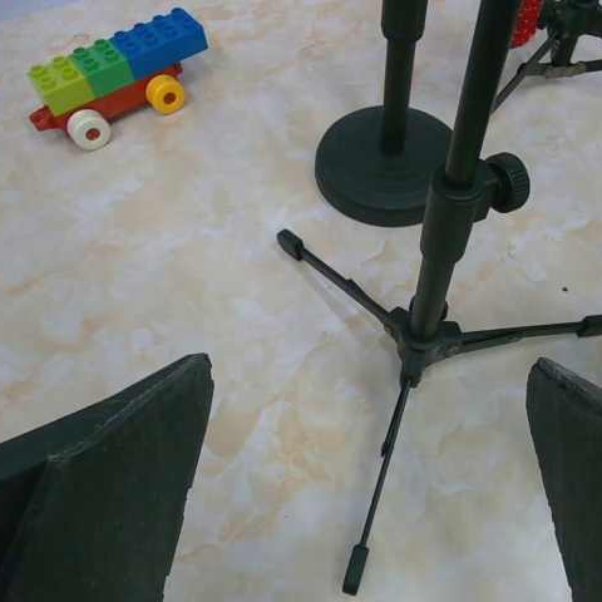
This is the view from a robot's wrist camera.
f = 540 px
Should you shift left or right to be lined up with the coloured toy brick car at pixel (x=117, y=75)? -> left
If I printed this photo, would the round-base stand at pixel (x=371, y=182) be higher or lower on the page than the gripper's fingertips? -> higher
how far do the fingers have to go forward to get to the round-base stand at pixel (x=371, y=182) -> 22.2 cm
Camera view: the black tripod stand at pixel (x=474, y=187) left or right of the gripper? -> right
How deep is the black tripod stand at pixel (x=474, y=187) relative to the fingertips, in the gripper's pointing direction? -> 6.7 cm
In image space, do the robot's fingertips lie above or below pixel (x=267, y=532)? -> above
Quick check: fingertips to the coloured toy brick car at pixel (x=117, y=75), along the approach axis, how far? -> 30.0 cm
